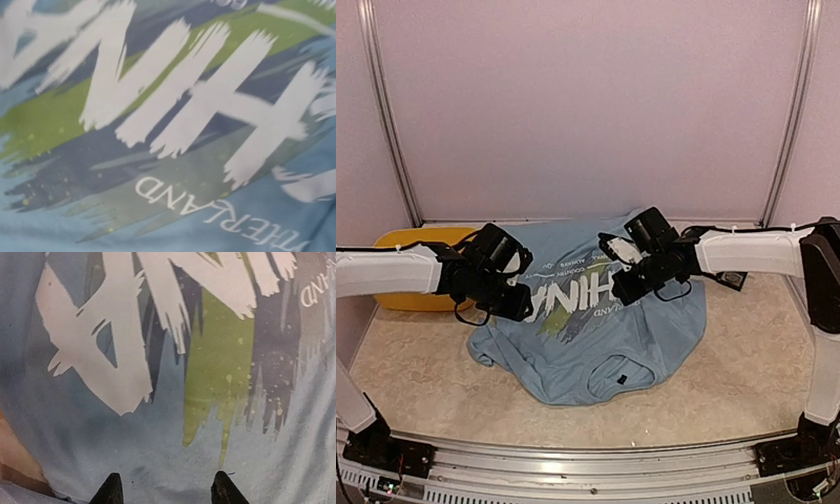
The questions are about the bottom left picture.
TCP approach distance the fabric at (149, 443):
5.7 cm
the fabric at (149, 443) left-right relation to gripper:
left
